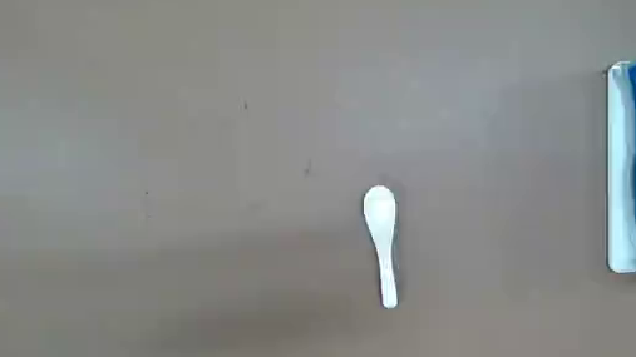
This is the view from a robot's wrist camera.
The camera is 22 inches above the table.
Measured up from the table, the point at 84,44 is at 0 inches.
